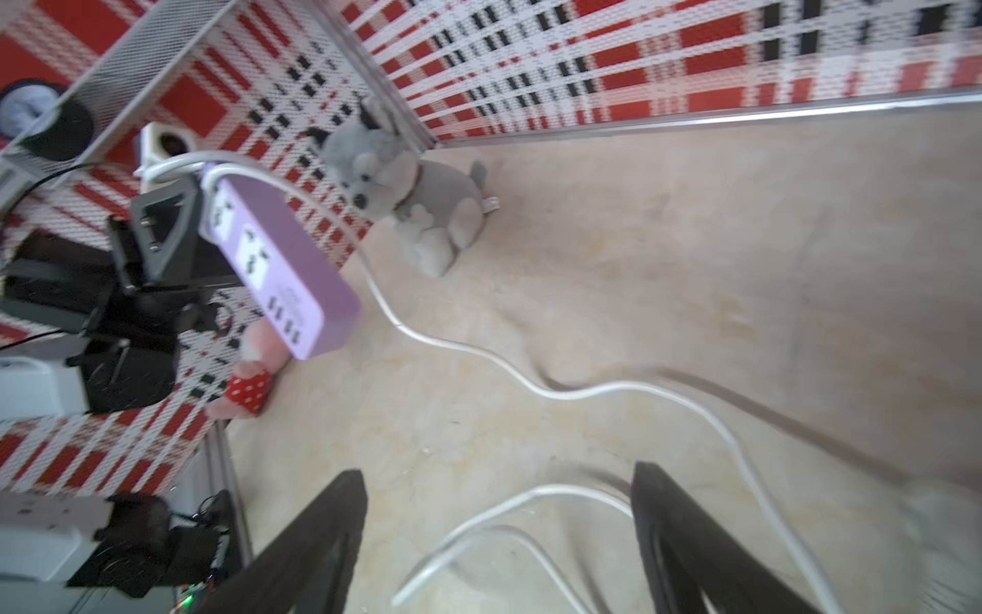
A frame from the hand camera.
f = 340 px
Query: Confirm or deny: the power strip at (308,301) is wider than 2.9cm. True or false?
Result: True.
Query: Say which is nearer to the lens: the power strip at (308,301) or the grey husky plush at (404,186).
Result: The power strip.
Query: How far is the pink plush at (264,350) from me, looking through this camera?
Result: About 63.0cm.
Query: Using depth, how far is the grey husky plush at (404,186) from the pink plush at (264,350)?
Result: About 42.0cm.
